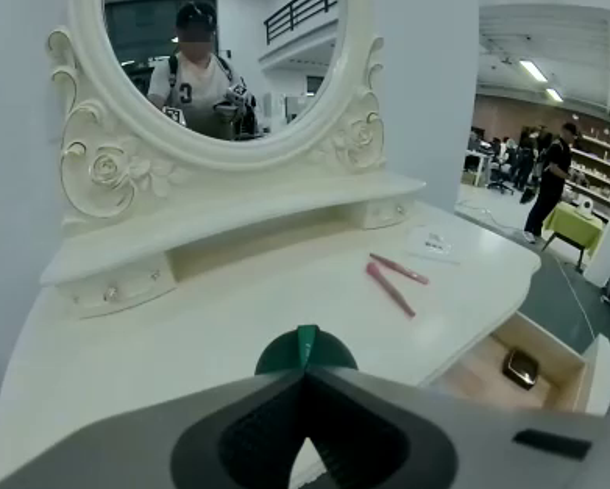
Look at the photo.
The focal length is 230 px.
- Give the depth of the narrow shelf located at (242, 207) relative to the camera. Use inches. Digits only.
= 15.4
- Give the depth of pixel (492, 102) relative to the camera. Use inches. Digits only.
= 150.3
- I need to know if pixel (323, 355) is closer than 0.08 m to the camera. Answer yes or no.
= no
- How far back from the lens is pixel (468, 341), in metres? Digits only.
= 0.252
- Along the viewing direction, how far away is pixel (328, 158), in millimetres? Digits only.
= 511
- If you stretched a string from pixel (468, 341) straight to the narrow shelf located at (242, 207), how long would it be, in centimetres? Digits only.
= 39.0
